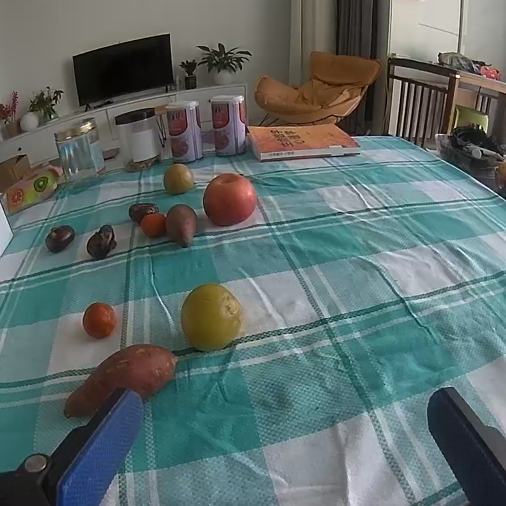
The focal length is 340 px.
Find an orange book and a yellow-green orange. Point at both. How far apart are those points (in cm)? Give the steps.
Orange book: at (325, 139), depth ≈ 62.8 cm
Yellow-green orange: at (210, 309), depth ≈ 24.5 cm
Gap across the image ≈ 35.0 cm
Depth gap = 62.8 − 24.5 = 38.3 cm
Total distance = √(gap across the image² + depth gap²) = √(35.0² + 38.3²) = 51.9 cm
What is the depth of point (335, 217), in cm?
43.0
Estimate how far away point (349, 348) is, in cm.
26.9
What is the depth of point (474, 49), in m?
2.011
